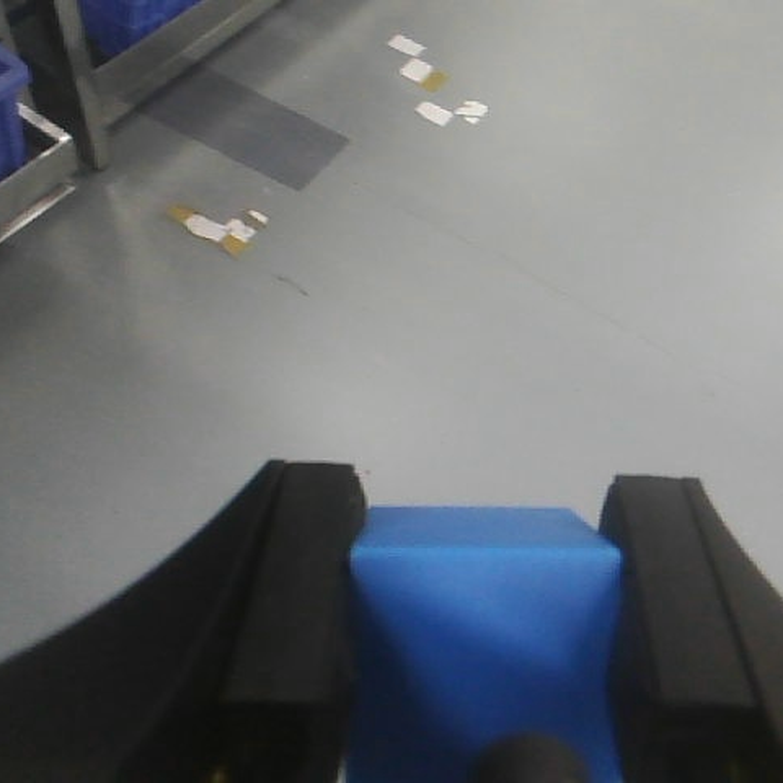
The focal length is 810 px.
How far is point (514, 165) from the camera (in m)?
1.529
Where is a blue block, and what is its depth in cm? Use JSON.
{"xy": [485, 607], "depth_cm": 10.9}
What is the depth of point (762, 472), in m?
1.262
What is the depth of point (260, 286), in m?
1.316
